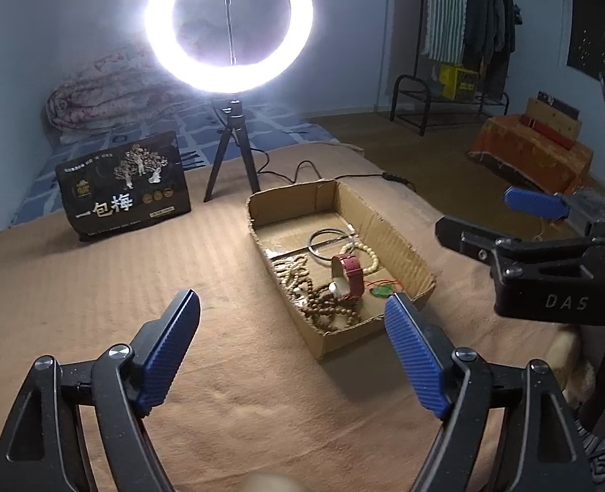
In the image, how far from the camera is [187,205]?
0.493 m

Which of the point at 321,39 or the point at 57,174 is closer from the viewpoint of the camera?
the point at 57,174

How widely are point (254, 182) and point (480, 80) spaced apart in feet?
8.035

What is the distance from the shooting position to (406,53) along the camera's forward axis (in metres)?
1.857

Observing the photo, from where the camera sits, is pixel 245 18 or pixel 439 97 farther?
pixel 439 97

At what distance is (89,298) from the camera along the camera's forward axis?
1.103 ft

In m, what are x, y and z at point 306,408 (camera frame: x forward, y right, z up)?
(0.267, 0.006, -0.171)

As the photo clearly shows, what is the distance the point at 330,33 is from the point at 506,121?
1.291 metres

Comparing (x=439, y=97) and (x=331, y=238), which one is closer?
(x=331, y=238)

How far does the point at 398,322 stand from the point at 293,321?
25.8 cm

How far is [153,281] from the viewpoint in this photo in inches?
14.82

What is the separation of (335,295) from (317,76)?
184.4 cm

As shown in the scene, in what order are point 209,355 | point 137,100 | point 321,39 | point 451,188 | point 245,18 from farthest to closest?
point 321,39, point 451,188, point 137,100, point 245,18, point 209,355

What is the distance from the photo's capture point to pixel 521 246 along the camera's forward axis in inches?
3.89

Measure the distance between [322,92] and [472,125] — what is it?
142.7 centimetres

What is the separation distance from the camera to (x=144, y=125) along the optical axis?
0.900m

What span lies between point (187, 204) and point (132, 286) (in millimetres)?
190

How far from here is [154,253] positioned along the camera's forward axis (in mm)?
418

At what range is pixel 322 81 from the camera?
5.795 feet

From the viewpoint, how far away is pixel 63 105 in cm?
70.3

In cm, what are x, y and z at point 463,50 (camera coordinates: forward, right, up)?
(168.3, 138.0, 156.7)

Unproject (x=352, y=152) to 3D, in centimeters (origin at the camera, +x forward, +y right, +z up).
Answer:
(72.4, 13.5, 24.4)

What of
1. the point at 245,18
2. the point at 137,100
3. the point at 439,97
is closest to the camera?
the point at 245,18
